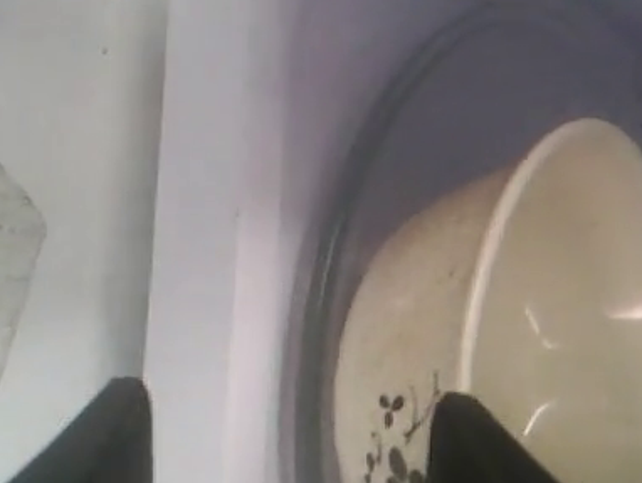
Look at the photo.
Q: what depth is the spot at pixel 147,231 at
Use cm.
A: 23.5 cm
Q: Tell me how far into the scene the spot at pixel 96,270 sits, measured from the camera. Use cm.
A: 22.2 cm
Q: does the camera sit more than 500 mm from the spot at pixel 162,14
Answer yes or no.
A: no
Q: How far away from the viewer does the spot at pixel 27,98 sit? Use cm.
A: 21.0 cm
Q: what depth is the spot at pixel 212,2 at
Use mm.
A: 205 mm
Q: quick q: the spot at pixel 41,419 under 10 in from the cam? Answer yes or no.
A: yes
